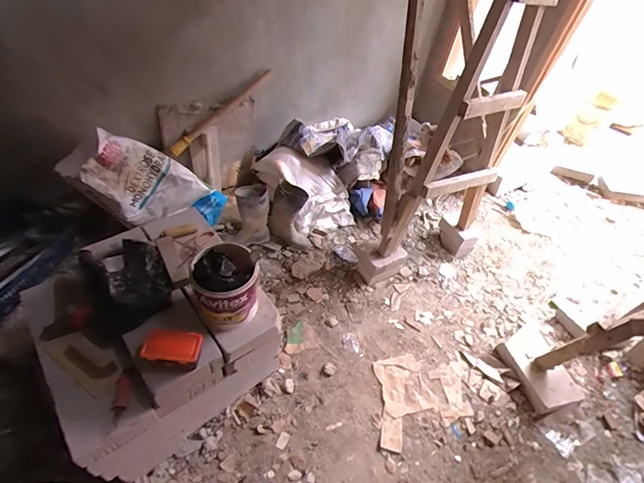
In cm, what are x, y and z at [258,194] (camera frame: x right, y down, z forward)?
(-30.0, -22.5, 181.5)

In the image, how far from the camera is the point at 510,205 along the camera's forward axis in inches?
96.72

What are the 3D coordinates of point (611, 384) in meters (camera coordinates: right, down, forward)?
(1.276, 0.631, 1.690)

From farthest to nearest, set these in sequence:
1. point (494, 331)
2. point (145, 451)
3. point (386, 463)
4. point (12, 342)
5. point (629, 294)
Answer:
point (629, 294) → point (494, 331) → point (12, 342) → point (386, 463) → point (145, 451)

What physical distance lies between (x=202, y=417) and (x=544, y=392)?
133.3cm

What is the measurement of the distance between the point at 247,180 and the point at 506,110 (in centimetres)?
140.8

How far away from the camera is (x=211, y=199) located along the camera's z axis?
6.304ft

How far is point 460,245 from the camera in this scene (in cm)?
207.1

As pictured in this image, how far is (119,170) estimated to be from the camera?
1.66 m

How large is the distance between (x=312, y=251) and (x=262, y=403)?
82.1 cm

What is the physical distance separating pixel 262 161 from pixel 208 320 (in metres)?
1.26

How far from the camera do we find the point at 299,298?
5.952 feet

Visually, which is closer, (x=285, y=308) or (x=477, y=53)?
(x=477, y=53)

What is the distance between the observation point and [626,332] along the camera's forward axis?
1280 millimetres

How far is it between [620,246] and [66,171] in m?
3.00

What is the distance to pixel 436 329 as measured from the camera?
1.77 metres

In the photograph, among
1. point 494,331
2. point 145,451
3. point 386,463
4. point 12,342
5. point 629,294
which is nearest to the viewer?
point 145,451

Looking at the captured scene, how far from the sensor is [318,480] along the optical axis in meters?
1.31

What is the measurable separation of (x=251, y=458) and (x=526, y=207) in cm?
215.9

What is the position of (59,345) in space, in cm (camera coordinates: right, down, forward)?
(-79.3, 31.3, 115.5)

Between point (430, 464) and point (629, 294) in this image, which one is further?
point (629, 294)

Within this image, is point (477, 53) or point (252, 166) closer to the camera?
point (477, 53)

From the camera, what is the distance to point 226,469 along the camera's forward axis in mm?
1322
